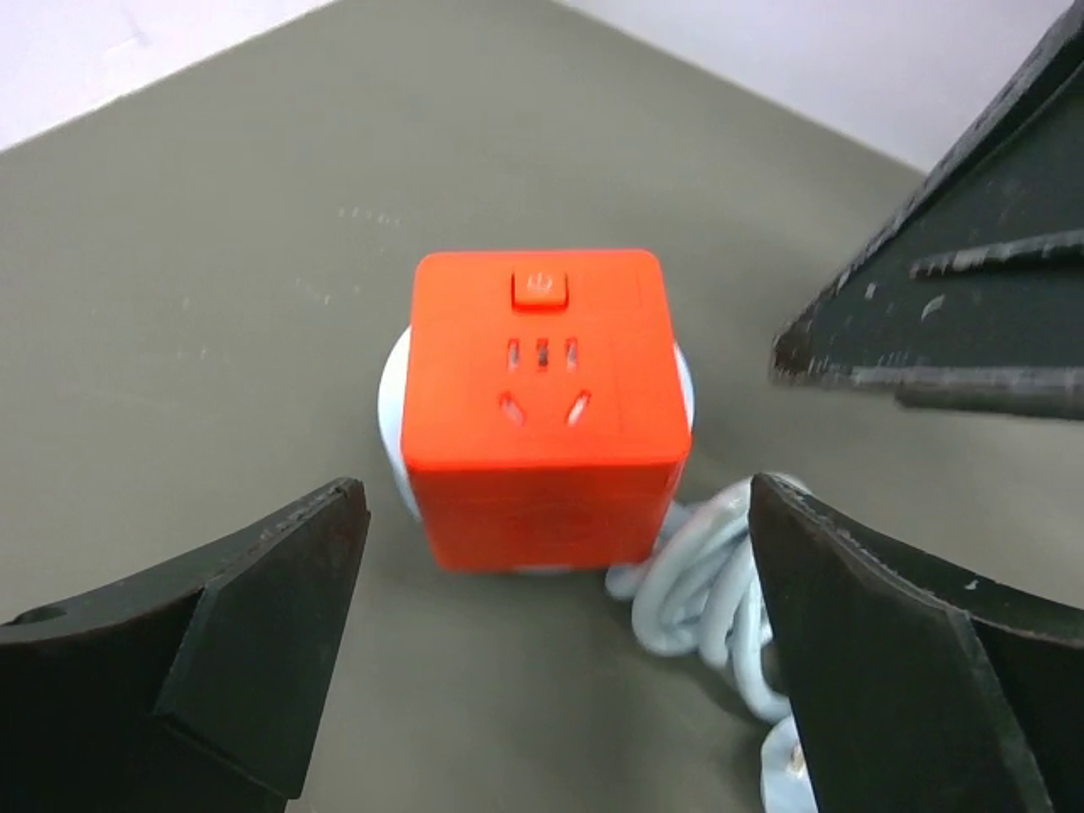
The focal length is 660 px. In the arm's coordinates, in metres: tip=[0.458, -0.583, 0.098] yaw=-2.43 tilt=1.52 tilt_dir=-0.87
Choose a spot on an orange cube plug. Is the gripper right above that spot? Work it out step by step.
Orange cube plug: pixel (546, 403)
Where the gripper would land: (554, 492)
Error right in the picture ≈ -0.003 m
Error up in the picture ≈ 0.006 m
Picture right, in the arm's axes = (cos(yaw), sin(yaw)) = (cos(-2.43), sin(-2.43)) = (-0.757, -0.653)
Picture up, in the arm's axes = (-sin(yaw), cos(yaw)) = (0.653, -0.757)
Move = error right × picture right + error up × picture up = -0.003 × (-0.757, -0.653) + 0.006 × (0.653, -0.757) = (0.006, -0.003) m
Target = tip + move = (0.458, -0.583) + (0.006, -0.003) = (0.464, -0.586) m
Distance to move = √(0.006² + (-0.003)²) = 0.007 m
Lined up (within 0.02 m)? 0.007 < 0.02, so yes
